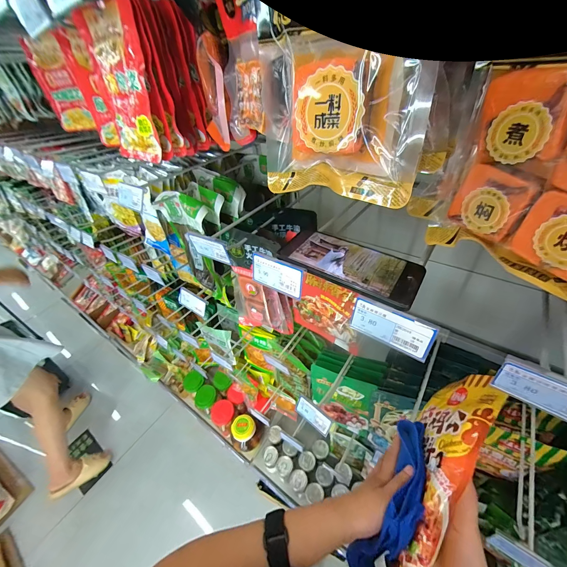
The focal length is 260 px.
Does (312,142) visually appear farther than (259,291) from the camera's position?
No

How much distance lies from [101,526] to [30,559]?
257 millimetres

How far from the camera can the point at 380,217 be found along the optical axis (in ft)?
2.044

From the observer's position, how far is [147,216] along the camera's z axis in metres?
0.635

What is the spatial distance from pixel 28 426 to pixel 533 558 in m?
2.568

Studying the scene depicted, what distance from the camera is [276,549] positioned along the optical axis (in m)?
0.302

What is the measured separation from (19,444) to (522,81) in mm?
2785

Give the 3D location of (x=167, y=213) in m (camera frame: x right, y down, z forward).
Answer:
(-0.269, -0.163, 0.602)

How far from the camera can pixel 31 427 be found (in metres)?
1.790

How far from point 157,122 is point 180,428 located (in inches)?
60.30

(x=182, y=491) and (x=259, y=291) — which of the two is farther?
(x=182, y=491)

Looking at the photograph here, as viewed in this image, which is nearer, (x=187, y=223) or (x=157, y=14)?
(x=157, y=14)

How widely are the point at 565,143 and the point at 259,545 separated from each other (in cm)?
46.7

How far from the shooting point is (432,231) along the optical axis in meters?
0.299

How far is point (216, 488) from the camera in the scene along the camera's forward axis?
128.8 centimetres

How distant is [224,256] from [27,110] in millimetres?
1023

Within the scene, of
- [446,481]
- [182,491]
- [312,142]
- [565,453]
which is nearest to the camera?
[312,142]

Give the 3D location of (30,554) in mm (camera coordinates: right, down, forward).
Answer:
(-1088, 1159, 1156)

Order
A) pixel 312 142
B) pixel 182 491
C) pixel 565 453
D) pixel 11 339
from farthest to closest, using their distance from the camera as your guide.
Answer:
pixel 182 491, pixel 11 339, pixel 565 453, pixel 312 142

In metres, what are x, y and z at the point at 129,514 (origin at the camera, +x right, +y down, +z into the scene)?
(-0.747, 1.119, 1.306)

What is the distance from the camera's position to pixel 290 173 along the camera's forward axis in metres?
0.243

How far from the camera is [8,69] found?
2.423ft

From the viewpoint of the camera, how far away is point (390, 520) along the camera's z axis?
0.971ft
